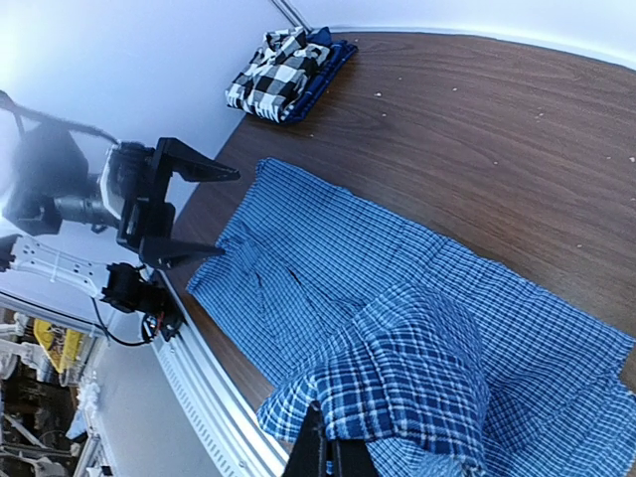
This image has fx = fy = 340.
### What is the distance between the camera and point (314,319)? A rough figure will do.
About 43 centimeters

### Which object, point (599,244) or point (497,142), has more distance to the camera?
Point (497,142)

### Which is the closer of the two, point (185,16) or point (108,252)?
Point (185,16)

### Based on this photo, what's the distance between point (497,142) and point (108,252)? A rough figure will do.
About 87 centimeters

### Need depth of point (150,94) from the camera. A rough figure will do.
About 66 centimeters

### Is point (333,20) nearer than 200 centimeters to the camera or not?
Yes

